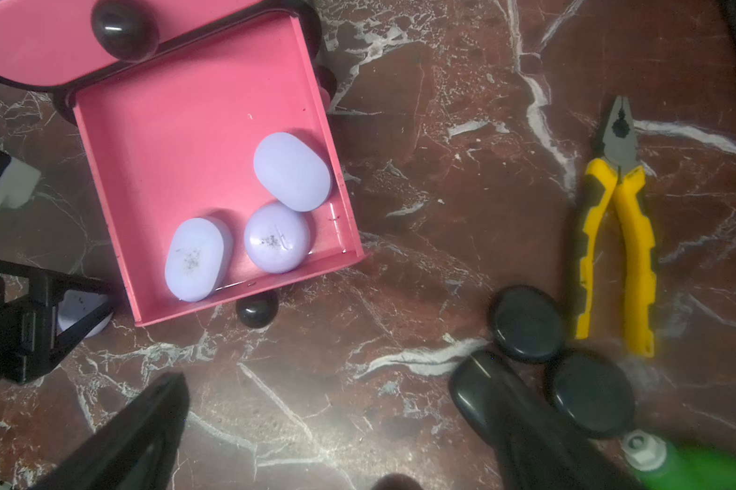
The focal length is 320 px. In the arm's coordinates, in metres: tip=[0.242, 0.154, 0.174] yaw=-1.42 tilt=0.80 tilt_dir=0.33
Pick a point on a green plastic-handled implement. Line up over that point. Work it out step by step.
Green plastic-handled implement: at (689, 469)
Going straight down, the gripper lands at: (371, 346)
Offset right in the image ≈ 0.183 m
Offset up in the image ≈ -0.055 m
Image right, in the arm's axes = (cos(yaw), sin(yaw)) = (cos(-1.42), sin(-1.42)) = (0.150, -0.989)
Image up, in the arm's axes = (-sin(yaw), cos(yaw)) = (0.989, 0.150)
Move = offset right × image right + offset up × image up = 0.183 × (0.150, -0.989) + (-0.055) × (0.989, 0.150) = (-0.027, -0.189) m
Goal = tip + move = (0.242, 0.154) + (-0.027, -0.189) = (0.215, -0.035) m
Distance to move = √((-0.027)² + (-0.189)²) = 0.191 m
Lined up before the move (within 0.02 m)? 0.191 ≥ 0.02, so no
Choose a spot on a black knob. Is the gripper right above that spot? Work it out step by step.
Black knob: at (123, 24)
Going straight down, the gripper lands at: (371, 346)
Offset right in the image ≈ -0.110 m
Offset up in the image ≈ 0.150 m
Image right, in the arm's axes = (cos(yaw), sin(yaw)) = (cos(-1.42), sin(-1.42)) = (0.150, -0.989)
Image up, in the arm's axes = (-sin(yaw), cos(yaw)) = (0.989, 0.150)
Move = offset right × image right + offset up × image up = -0.110 × (0.150, -0.989) + 0.150 × (0.989, 0.150) = (0.132, 0.131) m
Goal = tip + move = (0.242, 0.154) + (0.132, 0.131) = (0.374, 0.285) m
Distance to move = √(0.132² + 0.131²) = 0.186 m
Lined up (within 0.02 m)? 0.186 ≥ 0.02, so no
